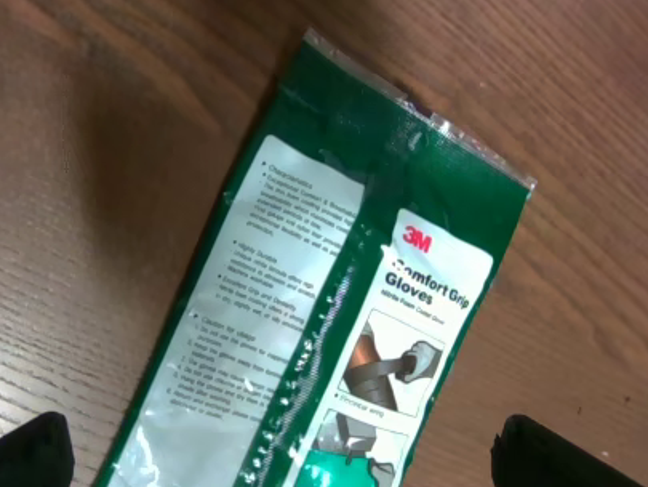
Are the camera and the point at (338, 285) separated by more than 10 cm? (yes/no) yes
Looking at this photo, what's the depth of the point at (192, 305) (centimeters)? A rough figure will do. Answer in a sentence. The estimated depth of the point at (192, 305) from the camera is 21 cm.
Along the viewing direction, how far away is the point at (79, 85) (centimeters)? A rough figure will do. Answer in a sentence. The camera's distance to the point at (79, 85) comes out to 19 cm.
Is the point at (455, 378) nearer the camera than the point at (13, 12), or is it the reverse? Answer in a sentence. Looking at the point at (455, 378) and the point at (13, 12), what sits nearer the lens is the point at (13, 12).
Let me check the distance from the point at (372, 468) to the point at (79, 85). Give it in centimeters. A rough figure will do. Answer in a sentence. The segment joining the point at (372, 468) and the point at (79, 85) has a length of 21 cm.
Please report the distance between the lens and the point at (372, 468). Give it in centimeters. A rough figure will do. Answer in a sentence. Along the camera's viewing axis, the point at (372, 468) is 24 cm out.
